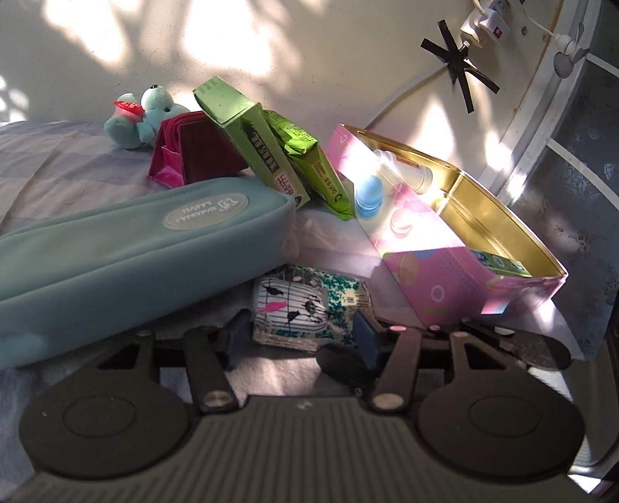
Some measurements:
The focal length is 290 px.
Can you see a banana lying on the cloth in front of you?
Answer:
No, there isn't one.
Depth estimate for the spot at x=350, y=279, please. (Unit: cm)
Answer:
17.8 centimeters.
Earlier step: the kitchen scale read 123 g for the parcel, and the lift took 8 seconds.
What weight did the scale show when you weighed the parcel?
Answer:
The scale showed 123 g for the parcel.
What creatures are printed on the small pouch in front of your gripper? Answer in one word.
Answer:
Birds
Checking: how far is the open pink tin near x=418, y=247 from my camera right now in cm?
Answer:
22.9 centimeters.
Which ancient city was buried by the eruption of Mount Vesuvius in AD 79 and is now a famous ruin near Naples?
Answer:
Pompeii
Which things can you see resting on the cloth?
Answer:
Blue-green case, small pouch, pink tin, green packages, dark red item, blue plush toy
